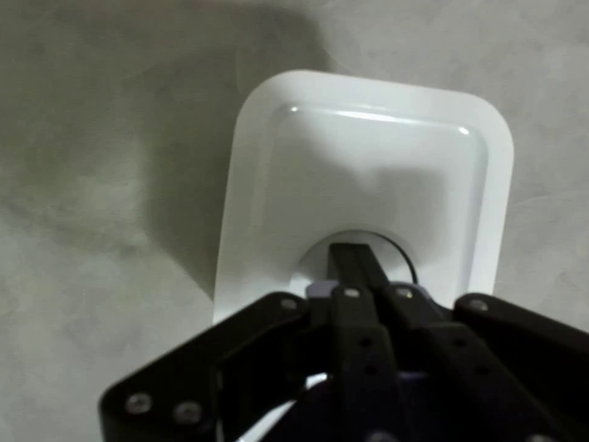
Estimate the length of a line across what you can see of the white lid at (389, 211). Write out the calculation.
True size ≈ 10.4 cm
Opposite edges: (225, 193), (503, 225)
Apparent size = √((503 - 225)² + (225 - 193)²) = 280 px
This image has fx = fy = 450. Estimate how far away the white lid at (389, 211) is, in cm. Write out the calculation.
Depth = focal length × true size / apparent size = 450 × 10.4 / 280 = 16.7 cm
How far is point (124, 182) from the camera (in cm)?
32.0
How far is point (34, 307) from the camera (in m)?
0.329
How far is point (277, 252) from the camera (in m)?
0.169
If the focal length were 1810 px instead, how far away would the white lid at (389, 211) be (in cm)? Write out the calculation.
Depth = focal length × true size / apparent size = 1810 × 10.4 / 280 = 67.2 cm
